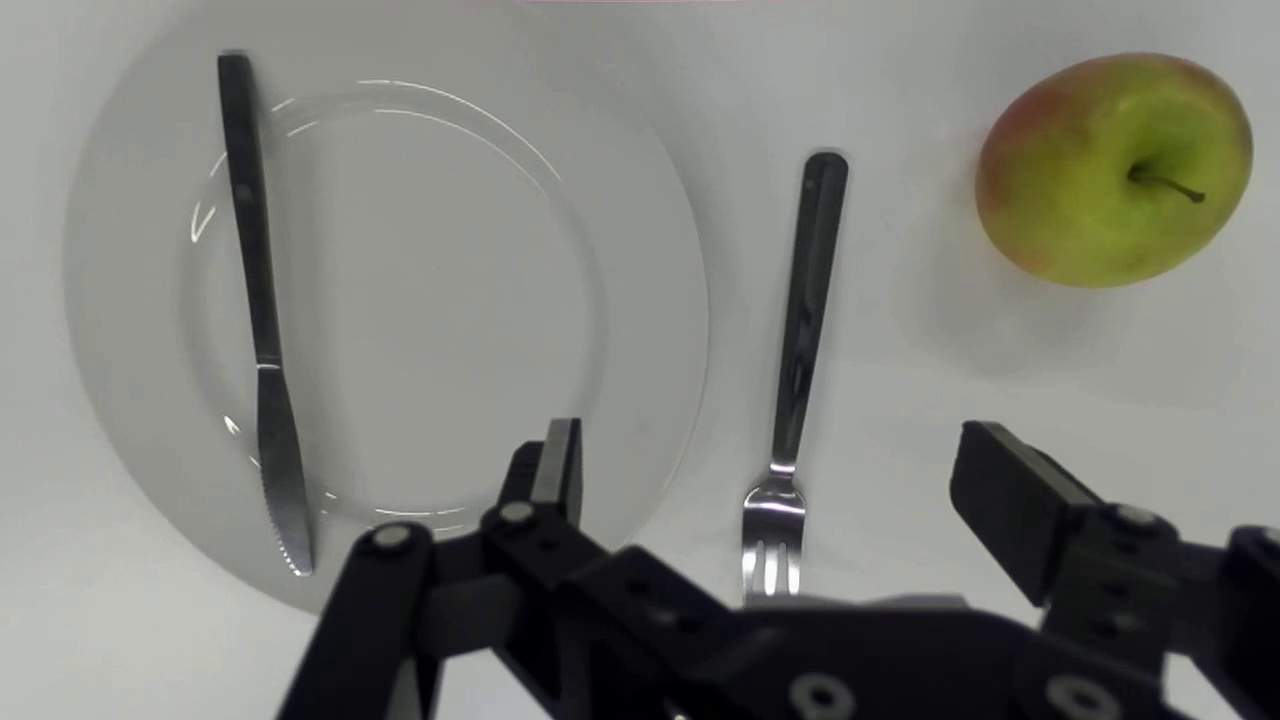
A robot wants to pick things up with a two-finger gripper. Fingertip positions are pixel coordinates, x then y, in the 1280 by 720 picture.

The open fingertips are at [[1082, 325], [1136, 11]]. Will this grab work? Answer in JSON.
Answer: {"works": true}

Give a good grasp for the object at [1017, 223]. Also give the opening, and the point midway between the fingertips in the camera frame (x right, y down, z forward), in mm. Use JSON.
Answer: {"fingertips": [[1106, 323], [1128, 16]], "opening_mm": 86, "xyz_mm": [141, -53, 198]}

